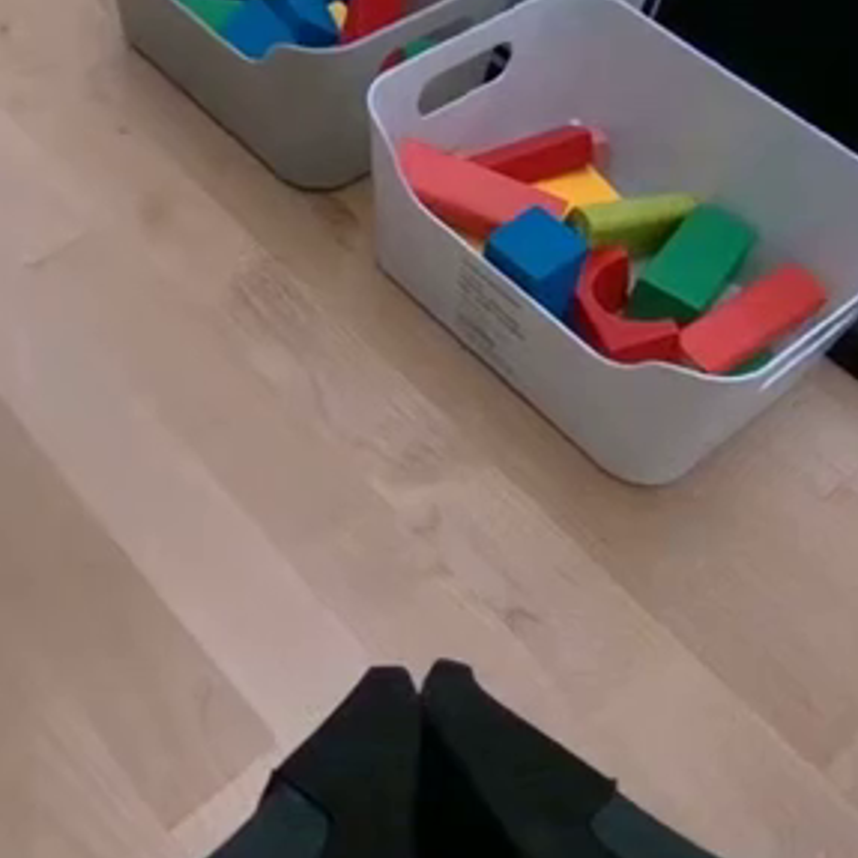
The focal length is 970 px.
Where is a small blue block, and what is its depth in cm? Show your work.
Position in the image: (539, 252)
Edges: (506, 225), (575, 282)
Apparent size = √((575 − 506)² + (282 − 225)²) = 89 px
Real size ≈ 3.5 cm
Depth = focal length × real size ÷ apparent size = 970 × 3.5 ÷ 89 = 38.1 cm
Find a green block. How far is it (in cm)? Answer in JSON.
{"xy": [692, 270], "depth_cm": 41.0}
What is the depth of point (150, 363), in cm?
42.2
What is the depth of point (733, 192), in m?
0.422
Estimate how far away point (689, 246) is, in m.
0.416
